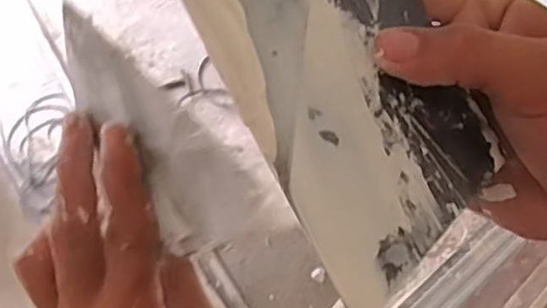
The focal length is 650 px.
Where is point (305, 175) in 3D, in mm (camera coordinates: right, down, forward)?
(10, 7, 207)

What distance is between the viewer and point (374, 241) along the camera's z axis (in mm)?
209

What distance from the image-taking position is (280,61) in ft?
0.716

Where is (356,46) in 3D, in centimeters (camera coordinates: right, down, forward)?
(3.1, -4.0, 23.5)

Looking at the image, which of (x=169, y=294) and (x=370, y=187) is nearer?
(x=370, y=187)

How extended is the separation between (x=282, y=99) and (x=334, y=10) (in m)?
0.046

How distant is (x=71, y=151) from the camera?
0.307 metres

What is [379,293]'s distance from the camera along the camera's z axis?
0.203 metres

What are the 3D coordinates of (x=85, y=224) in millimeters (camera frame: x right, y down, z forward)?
(-85, 32, 304)

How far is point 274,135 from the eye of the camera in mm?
204

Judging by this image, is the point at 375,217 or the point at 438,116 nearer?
the point at 375,217

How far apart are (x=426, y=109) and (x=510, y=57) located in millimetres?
37

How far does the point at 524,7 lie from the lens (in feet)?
0.802

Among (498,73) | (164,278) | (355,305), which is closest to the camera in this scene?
(355,305)

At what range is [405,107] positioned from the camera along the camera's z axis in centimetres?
23.5

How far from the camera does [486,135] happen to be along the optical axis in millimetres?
249

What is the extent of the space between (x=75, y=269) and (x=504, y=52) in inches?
8.21

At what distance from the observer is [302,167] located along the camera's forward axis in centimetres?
20.8

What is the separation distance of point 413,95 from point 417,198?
1.59 inches

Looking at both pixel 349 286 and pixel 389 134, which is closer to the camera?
pixel 349 286

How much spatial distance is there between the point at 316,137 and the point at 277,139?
17 mm

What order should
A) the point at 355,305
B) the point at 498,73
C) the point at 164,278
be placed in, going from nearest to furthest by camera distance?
the point at 355,305
the point at 498,73
the point at 164,278

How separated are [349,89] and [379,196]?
0.129 ft
